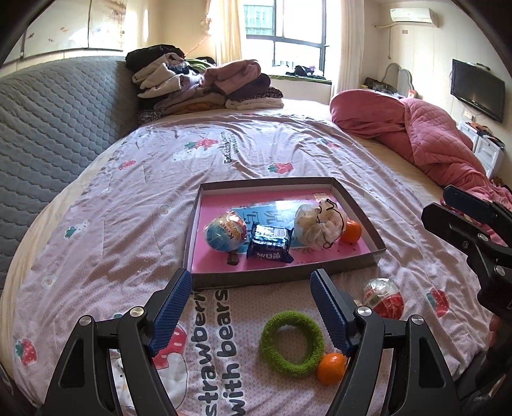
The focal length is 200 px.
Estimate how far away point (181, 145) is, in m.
0.621
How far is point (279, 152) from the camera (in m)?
0.581
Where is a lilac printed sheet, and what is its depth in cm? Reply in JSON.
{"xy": [116, 247], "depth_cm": 29.2}
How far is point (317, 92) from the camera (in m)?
2.430
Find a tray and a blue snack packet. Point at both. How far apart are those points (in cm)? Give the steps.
Tray: at (208, 266), depth ≈ 27.8 cm
Blue snack packet: at (269, 243), depth ≈ 27.3 cm
Difference across the image ≈ 9.4 cm
Depth difference = 27.8 - 27.3 = 0.5 cm
Total distance = √(difference across the image² + depth difference²) = √(9.4² + 0.5²) = 9.4 cm
